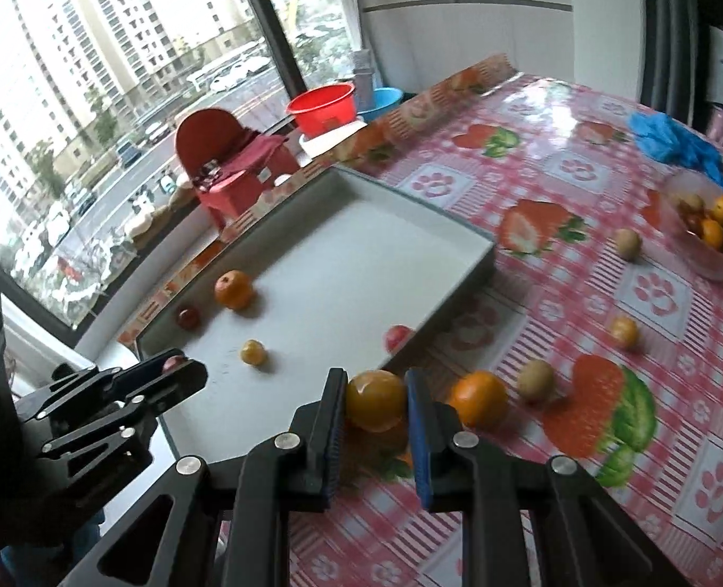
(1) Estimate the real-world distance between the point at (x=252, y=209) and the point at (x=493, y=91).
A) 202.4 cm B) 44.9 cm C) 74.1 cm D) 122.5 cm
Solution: B
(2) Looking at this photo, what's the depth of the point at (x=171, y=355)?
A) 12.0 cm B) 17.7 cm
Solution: B
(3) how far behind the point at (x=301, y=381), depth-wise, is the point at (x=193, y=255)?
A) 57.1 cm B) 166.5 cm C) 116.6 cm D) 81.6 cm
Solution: C
